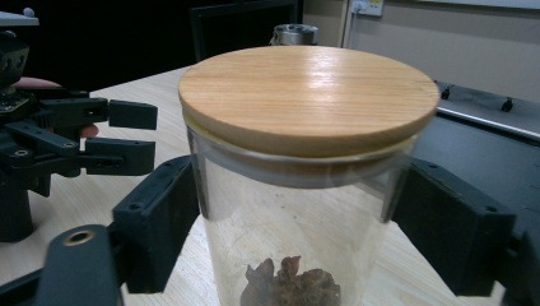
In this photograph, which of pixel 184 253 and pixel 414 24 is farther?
pixel 414 24

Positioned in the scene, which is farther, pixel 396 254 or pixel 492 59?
pixel 492 59

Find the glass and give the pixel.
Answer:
(296, 230)

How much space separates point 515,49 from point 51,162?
1.624 meters

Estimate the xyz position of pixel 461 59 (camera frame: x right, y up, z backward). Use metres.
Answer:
(0.927, 0.452, -1.324)

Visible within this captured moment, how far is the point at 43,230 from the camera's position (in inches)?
8.92

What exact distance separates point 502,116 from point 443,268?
7.581ft

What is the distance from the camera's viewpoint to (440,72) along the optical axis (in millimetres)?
1408

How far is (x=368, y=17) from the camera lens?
4.982ft

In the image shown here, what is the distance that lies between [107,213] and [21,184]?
4.03 inches

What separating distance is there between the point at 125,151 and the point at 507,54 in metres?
1.592

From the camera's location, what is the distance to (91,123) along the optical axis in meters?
0.233

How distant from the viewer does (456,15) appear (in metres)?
1.263

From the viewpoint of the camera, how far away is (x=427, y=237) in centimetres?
8.0

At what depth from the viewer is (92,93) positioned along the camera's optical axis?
45.6 centimetres

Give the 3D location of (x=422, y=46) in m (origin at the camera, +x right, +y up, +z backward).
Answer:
(0.784, 0.546, -1.412)

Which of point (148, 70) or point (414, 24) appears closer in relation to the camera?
point (148, 70)

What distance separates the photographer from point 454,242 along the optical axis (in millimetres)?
71
